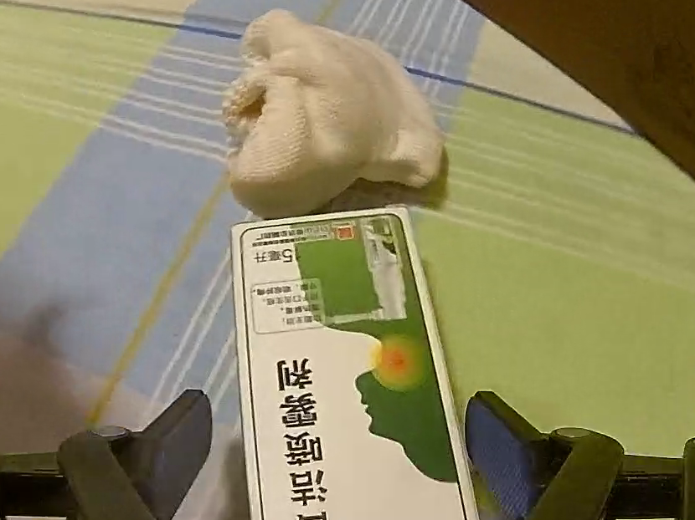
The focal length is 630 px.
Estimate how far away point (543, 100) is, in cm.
26.4
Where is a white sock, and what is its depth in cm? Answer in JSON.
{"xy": [323, 111], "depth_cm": 19.2}
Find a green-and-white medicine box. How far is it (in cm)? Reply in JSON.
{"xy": [351, 425], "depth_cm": 15.5}
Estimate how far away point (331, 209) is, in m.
0.232
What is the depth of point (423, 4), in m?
0.302
